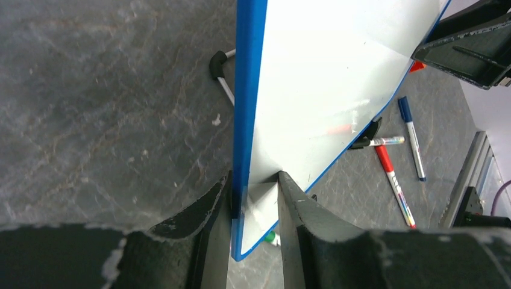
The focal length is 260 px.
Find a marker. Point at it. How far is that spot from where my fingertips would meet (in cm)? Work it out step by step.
Where the fingertips would meet: pixel (256, 177), depth ~ 14.9 cm
Marker: pixel (403, 100), depth ~ 41.2 cm
Forward = object depth - fingertip depth = 41.2 - 14.9 = 26.3 cm
Right of the fingertips ~ 23.0 cm
Down from the fingertips ~ -9.0 cm
Straight-line distance = sqrt(forward**2 + right**2 + down**2) = sqrt(26.3**2 + 23.0**2 + (-9.0)**2) = 36.1 cm
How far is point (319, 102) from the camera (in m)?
0.14
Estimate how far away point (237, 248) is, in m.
0.17
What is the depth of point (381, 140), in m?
0.36
